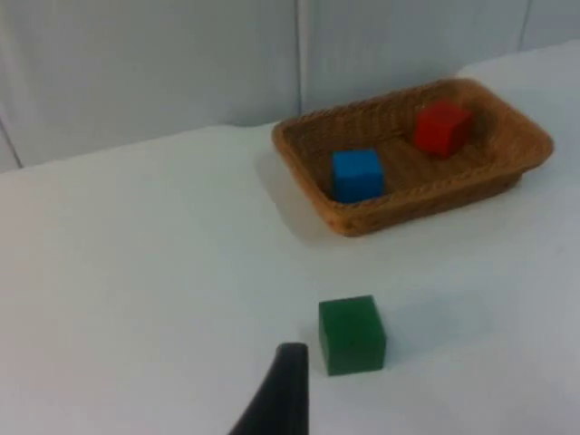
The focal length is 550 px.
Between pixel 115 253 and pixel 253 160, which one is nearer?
pixel 115 253

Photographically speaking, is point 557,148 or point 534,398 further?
point 557,148

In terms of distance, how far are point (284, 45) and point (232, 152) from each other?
164 millimetres

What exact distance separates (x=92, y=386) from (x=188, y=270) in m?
0.151

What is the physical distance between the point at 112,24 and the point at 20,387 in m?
0.418

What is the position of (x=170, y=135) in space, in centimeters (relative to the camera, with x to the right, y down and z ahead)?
(-17.2, -12.9, 78.2)

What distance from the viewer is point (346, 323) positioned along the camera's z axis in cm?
47.1

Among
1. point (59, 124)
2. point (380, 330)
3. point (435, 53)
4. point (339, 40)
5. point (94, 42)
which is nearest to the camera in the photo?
point (380, 330)

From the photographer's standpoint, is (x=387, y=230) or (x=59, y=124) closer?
(x=387, y=230)

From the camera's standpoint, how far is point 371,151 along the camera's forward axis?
63.4 centimetres

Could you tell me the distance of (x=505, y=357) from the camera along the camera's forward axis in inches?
19.61

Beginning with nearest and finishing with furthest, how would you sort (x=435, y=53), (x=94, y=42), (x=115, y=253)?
(x=115, y=253) → (x=94, y=42) → (x=435, y=53)

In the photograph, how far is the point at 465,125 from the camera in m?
0.687

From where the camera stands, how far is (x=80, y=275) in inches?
23.11

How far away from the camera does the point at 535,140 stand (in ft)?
2.121

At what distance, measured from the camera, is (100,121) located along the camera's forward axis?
0.732 metres

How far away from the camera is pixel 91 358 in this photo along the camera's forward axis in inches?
20.08

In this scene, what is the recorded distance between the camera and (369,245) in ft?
1.995

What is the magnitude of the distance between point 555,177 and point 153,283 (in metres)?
0.493

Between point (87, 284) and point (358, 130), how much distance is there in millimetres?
374

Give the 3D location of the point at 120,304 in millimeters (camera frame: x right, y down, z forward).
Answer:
(-173, 77, 556)

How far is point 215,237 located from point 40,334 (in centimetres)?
20.0

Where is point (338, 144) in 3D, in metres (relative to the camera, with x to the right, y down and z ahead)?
(0.058, -0.107, 0.714)
